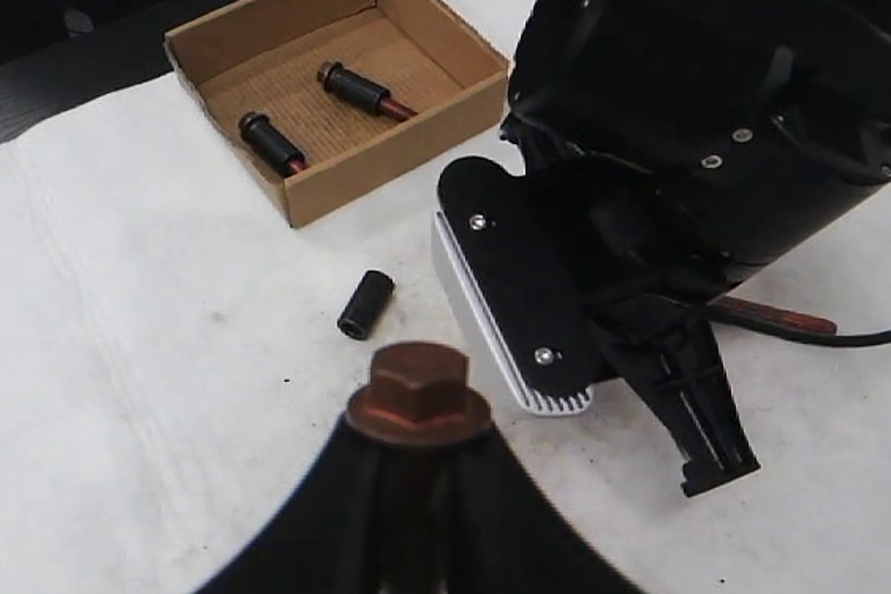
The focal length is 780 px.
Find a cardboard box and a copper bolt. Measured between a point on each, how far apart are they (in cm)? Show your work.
Cardboard box: pixel (383, 162), depth: about 44.4 cm
Copper bolt: pixel (417, 399), depth: about 10.5 cm
Offset in the image plane: about 7.2 cm
Depth offset = 44.4 - 10.5 = 33.9 cm
Distance = sqrt(offset in the image plane^2 + depth offset^2) = sqrt(7.2^2 + 33.9^2) = 34.7 cm
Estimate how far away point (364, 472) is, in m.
0.096
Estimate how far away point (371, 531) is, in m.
0.094
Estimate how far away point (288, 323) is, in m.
0.407
